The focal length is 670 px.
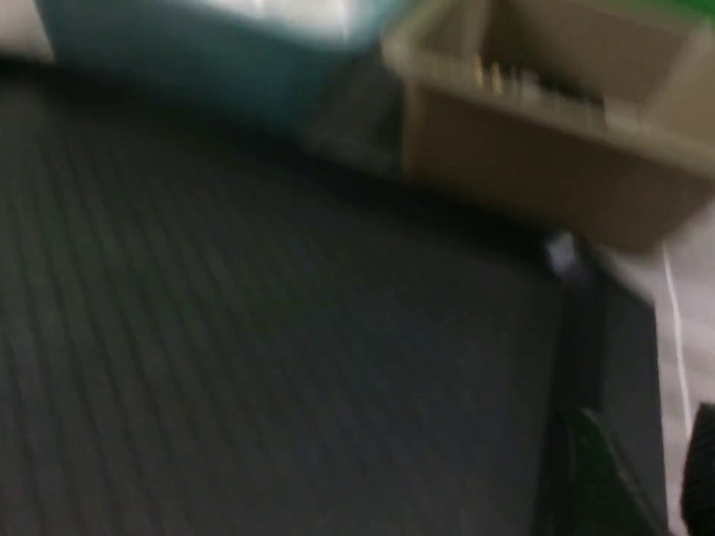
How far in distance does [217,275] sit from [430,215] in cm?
13.9

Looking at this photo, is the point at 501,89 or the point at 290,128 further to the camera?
the point at 290,128

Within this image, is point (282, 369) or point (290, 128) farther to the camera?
point (290, 128)

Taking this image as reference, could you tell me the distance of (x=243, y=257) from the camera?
1.099ft

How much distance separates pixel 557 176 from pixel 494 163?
0.118 ft

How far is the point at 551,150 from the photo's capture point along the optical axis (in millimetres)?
357

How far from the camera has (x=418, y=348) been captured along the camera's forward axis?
0.308 metres

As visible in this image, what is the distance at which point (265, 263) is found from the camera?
33.4cm

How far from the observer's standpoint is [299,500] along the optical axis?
9.26 inches

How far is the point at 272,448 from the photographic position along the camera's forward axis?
0.250m

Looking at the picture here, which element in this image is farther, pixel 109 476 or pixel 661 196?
pixel 661 196

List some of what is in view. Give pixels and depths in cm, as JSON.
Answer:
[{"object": "brown bin", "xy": [565, 150], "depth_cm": 35.3}]

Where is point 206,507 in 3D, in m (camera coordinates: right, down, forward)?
(-0.050, 0.080, 0.227)

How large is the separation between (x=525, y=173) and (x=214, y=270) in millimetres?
180

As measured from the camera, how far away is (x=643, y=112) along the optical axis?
1.931 ft

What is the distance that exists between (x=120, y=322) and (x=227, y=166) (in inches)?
5.62

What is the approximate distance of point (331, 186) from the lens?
0.405 metres

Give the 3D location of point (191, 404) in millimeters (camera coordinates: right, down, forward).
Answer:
(-62, 52, 259)
